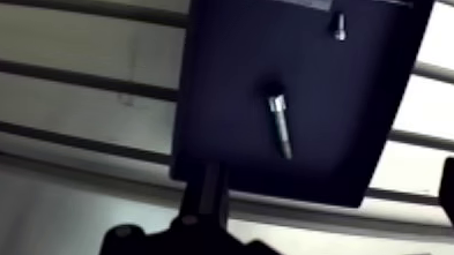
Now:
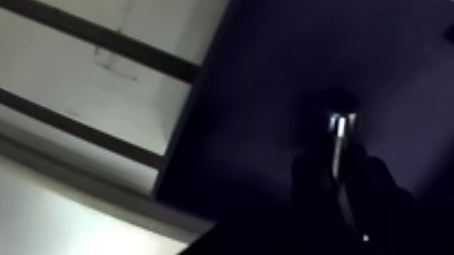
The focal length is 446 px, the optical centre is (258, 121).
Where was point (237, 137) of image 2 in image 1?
[216, 130]
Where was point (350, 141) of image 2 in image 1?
[285, 113]
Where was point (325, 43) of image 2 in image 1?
[250, 57]
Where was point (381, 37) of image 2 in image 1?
[284, 45]
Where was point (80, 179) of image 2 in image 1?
[124, 184]
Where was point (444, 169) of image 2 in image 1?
[362, 121]
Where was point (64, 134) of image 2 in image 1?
[108, 155]
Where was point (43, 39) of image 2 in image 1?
[83, 95]
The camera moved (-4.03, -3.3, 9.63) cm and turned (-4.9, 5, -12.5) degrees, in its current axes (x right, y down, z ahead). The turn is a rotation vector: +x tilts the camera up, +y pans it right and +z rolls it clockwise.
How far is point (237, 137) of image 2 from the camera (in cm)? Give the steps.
Same point in image 1: (216, 130)
Lens distortion: small
Corrected for the turn = (216, 130) rotated by (4.9, -5, 12.5) degrees = (180, 78)
Parallax in y = 78 - 137 = -59 px
Pixels from centre = 78 - 121 = -43 px
Depth = (focal length × move down - pixels from centre × move ahead) / parallax = (446 × (-3.3) - (-43) × 9.63) / (-59) = (-1471.8 - (-414.09)) / (-59) = -1057.71 / (-59) = 17.9 cm
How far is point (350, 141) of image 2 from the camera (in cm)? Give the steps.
Same point in image 1: (285, 113)
Lens distortion: small
Corrected for the turn = (285, 113) rotated by (4.9, -5, 12.5) degrees = (252, 77)
Parallax in x = 252 - 350 = -98 px
Pixels from centre = 252 - 258 = -6 px
Depth = (focal length × move right - pixels from centre × move ahead) / parallax = (446 × (-4.03) - (-6) × 9.63) / (-98) = (-1797.38 - (-57.78)) / (-98) = -1739.6 / (-98) = 17.8 cm
